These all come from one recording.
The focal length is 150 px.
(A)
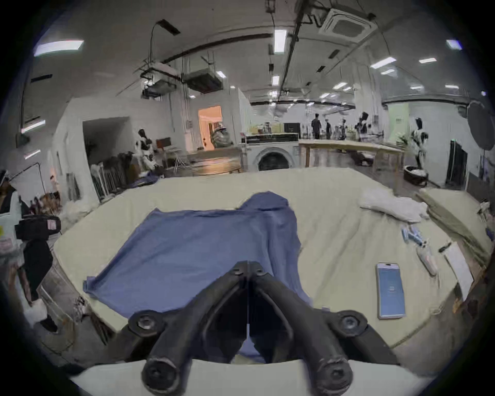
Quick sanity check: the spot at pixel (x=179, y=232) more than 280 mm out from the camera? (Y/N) Y
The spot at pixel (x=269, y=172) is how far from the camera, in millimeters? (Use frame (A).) ~1065 mm
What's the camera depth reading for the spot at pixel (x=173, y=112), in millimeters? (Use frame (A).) ~5249 mm
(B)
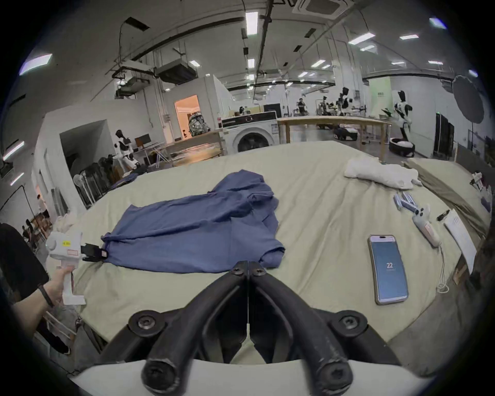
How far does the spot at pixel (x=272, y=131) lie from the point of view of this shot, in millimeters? ~1464 mm
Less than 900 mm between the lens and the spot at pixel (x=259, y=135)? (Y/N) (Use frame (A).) N
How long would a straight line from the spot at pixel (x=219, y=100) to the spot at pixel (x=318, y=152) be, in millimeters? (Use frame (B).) ~6445 mm
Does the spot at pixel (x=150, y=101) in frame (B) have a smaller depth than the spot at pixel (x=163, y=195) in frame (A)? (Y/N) N
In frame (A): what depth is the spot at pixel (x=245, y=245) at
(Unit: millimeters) ~404 mm
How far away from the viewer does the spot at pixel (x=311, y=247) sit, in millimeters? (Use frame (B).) ~275 mm
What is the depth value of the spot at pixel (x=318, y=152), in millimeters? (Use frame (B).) ~776 mm
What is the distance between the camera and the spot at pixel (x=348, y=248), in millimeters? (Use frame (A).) ~328 mm
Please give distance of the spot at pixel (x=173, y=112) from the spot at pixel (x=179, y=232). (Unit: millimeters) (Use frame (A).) ~6852 mm
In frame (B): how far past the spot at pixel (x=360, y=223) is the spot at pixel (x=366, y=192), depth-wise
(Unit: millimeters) ~88 mm
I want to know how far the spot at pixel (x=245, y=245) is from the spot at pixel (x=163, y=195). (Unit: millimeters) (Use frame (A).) ~697 mm
